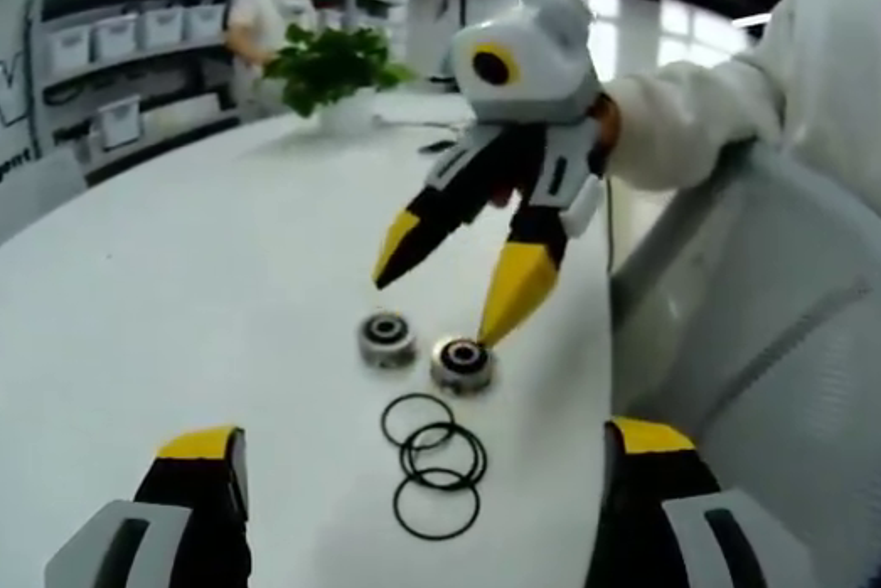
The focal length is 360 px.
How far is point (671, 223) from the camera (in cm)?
28.2
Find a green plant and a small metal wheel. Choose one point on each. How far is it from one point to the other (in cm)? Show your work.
Green plant: at (329, 64), depth ≈ 71.1 cm
Small metal wheel: at (384, 337), depth ≈ 23.7 cm
Difference in the image plane ≈ 53.8 cm
Depth difference = 71.1 − 23.7 = 47.4 cm
Straight-line distance = √(difference in the image plane² + depth difference²) = √(53.8² + 47.4²) = 71.7 cm
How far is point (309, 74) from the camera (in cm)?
72.4
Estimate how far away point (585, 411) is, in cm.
20.3
